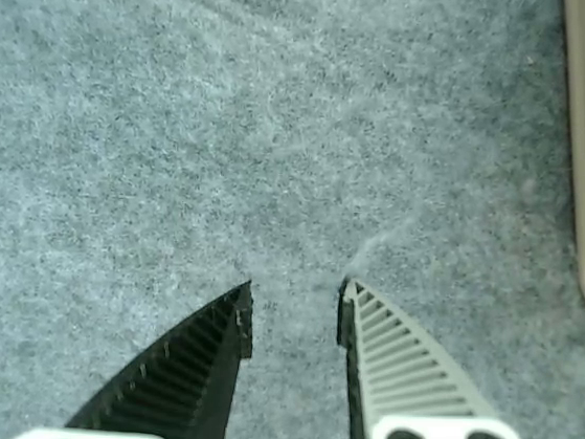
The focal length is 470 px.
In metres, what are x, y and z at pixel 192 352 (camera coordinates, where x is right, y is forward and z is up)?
(-0.022, 0.101, -0.029)

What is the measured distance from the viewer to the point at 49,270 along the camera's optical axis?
154 mm

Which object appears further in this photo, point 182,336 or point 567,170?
point 567,170

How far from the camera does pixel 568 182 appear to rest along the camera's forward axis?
0.157m

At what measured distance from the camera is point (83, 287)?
0.506 feet

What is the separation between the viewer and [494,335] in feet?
0.520

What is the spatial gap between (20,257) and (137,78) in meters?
0.070

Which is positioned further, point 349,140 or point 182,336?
point 349,140

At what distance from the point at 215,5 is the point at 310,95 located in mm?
42

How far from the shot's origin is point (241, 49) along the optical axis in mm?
152

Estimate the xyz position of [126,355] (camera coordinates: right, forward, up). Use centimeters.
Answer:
(-5.5, 15.6, -4.5)

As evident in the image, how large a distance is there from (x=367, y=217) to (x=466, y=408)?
0.263 feet

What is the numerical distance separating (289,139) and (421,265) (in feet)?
0.196

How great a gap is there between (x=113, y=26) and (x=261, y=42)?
0.156ft

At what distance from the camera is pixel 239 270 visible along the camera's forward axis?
0.509ft

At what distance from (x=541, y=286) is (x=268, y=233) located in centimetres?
9.1

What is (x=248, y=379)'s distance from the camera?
15.5cm

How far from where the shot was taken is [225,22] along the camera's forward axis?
0.152 m

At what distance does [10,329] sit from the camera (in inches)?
6.07

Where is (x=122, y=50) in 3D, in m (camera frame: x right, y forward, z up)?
(-0.054, 0.151, 0.054)

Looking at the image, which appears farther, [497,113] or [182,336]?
[497,113]
